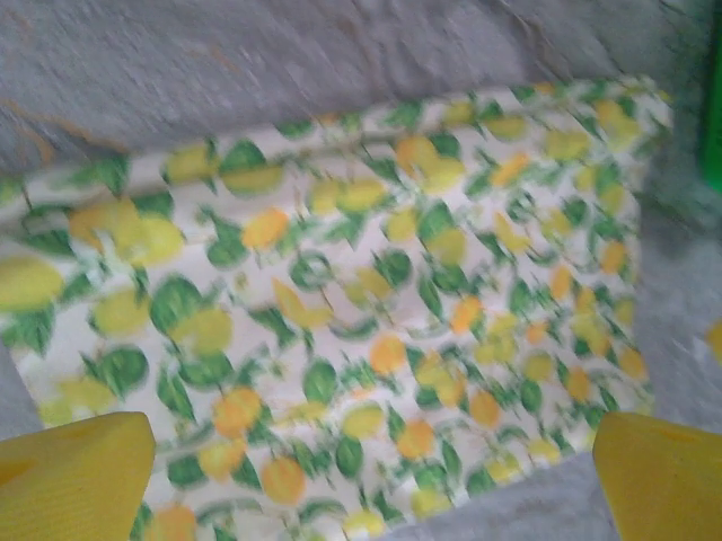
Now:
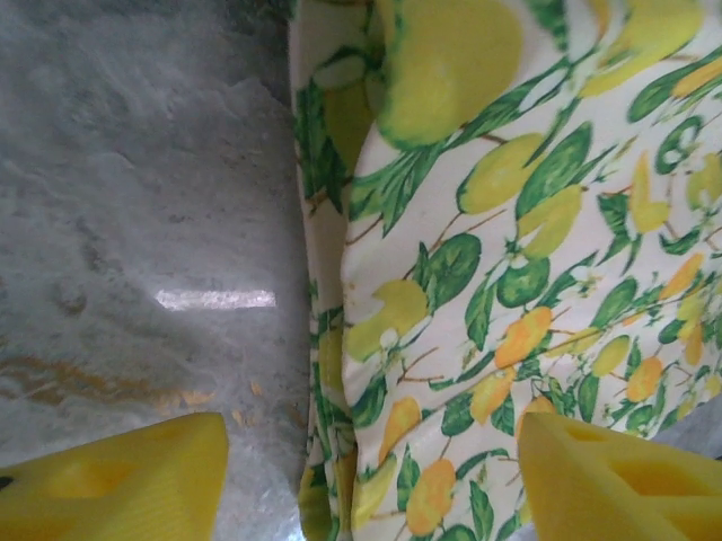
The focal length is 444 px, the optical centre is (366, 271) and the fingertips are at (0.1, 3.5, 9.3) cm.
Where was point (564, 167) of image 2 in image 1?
[182, 301]
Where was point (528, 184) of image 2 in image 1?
[154, 315]
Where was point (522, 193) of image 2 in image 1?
[154, 320]
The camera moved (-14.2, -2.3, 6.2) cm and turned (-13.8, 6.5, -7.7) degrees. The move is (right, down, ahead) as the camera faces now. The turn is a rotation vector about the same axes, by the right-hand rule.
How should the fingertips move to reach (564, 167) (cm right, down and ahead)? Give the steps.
In image 1: (182, 301)
Lens distortion: small
Without the rotation = (182, 301) rotated by (13.8, -6.5, 7.7) degrees = (120, 161)
Shift in x = 120 - 564 = -444 px
Pixels from centre = 120 - 366 = -246 px
Depth = (focal length * move right - pixels from centre * move ahead) / shift = (444 * (-14.2) - (-246) * 6.2) / (-444) = (-6304.8 - (-1525.2)) / (-444) = -4779.6 / (-444) = 10.8 cm
Right of the camera = (x - centre x) * depth / focal length = (564 - 366) * 10.8 / 444 = 4.8 cm
Down from the camera = (y - centre y) * depth / focal length = (167 - 271) * 10.8 / 444 = -2.5 cm
Offset = (right, down, depth) - fingertips = (4.8, -2.5, 10.8) - (0.1, 3.5, 9.3) = (4.7, -6.0, 1.5) cm
Would closing now pinch that exact spot? no
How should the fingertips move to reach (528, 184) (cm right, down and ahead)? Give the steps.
In image 1: (154, 315)
Lens distortion: small
Without the rotation = (154, 315) rotated by (13.8, -6.5, 7.7) degrees = (88, 172)
Shift in x = 88 - 528 = -440 px
Pixels from centre = 88 - 366 = -278 px
Depth = (focal length * move right - pixels from centre * move ahead) / shift = (444 * (-14.2) - (-278) * 6.2) / (-440) = (-6304.8 - (-1723.6)) / (-440) = -4581.2 / (-440) = 10.4 cm
Right of the camera = (x - centre x) * depth / focal length = (528 - 366) * 10.4 / 444 = 3.8 cm
Down from the camera = (y - centre y) * depth / focal length = (184 - 271) * 10.4 / 444 = -2.0 cm
Offset = (right, down, depth) - fingertips = (3.8, -2.0, 10.4) - (0.1, 3.5, 9.3) = (3.7, -5.5, 1.1) cm
Would closing now pinch that exact spot? no
